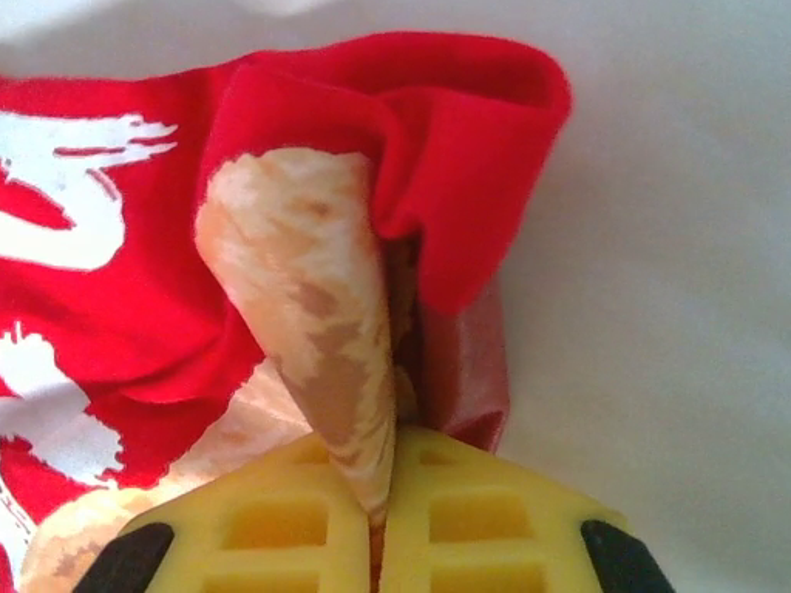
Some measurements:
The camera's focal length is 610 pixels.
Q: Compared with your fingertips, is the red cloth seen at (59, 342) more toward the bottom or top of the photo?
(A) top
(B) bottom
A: A
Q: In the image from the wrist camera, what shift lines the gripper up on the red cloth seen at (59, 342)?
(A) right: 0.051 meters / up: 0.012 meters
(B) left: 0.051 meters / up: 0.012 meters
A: B
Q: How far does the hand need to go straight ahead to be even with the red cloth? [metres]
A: 0.013 meters
